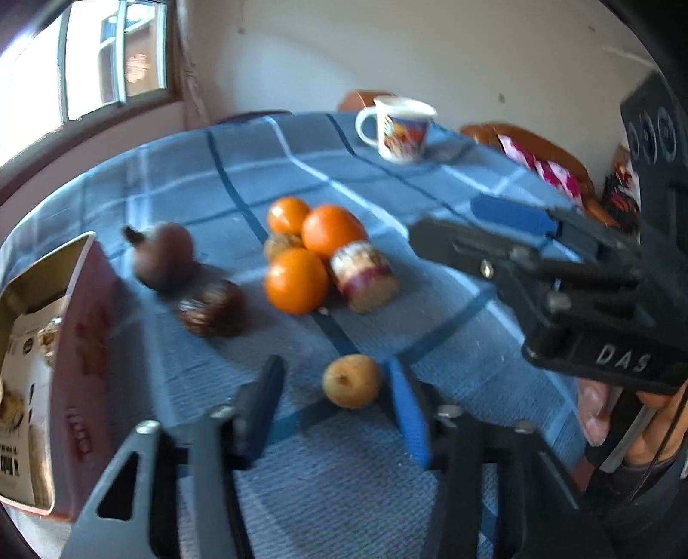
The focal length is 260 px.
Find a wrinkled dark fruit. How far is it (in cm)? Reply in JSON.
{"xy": [216, 311], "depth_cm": 12.7}
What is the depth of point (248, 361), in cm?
13.1
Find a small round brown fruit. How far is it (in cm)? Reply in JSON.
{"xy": [352, 381], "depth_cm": 10.7}
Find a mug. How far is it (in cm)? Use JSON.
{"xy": [404, 119], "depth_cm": 31.0}
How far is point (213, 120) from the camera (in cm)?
187.6
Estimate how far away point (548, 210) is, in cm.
11.2
